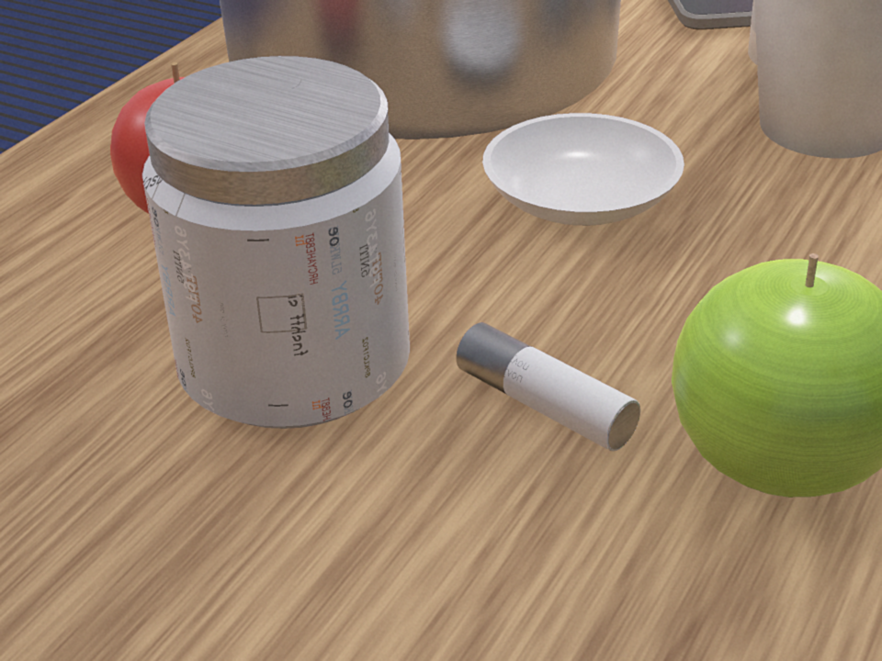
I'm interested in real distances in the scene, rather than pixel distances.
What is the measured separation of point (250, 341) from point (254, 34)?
239 millimetres

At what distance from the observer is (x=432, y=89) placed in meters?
0.609

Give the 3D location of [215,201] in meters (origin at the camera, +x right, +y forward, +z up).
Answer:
(-0.066, 0.411, 0.038)

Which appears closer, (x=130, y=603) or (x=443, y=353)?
(x=130, y=603)

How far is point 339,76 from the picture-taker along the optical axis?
447 mm

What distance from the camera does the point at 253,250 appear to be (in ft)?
1.361

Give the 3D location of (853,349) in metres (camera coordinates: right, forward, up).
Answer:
(0.115, 0.390, -0.005)

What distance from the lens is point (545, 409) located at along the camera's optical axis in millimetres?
456

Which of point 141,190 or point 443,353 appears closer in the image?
point 443,353

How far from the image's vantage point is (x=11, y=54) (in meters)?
2.239

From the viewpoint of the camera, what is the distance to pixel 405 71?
0.603m

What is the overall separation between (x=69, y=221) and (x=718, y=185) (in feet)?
0.884

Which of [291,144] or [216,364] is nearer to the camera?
[291,144]

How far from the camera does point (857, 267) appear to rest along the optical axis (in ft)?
1.745

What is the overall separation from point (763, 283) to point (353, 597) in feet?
0.493

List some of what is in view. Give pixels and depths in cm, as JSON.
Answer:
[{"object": "bowl", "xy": [582, 167], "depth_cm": 59.1}]

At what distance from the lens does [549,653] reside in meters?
0.383

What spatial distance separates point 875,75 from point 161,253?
307mm
